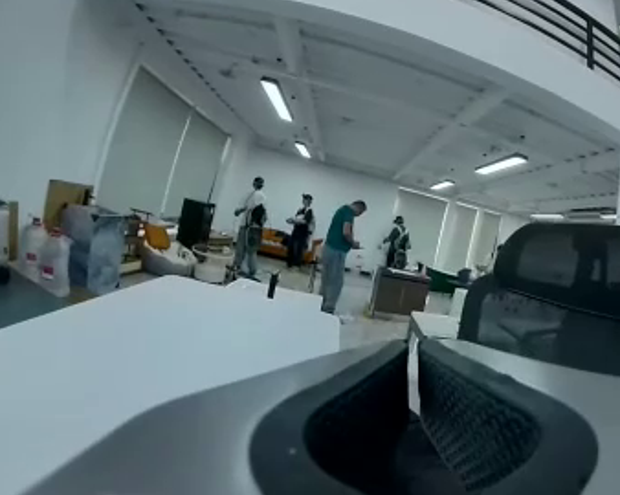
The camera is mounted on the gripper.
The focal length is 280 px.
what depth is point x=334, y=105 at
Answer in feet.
Around 11.7 feet.
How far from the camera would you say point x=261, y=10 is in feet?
Around 5.3 feet.
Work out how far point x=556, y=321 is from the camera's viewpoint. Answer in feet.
Around 1.3 feet.
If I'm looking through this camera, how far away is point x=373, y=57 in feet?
Around 7.0 feet.
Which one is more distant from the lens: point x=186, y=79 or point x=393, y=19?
Point x=186, y=79.
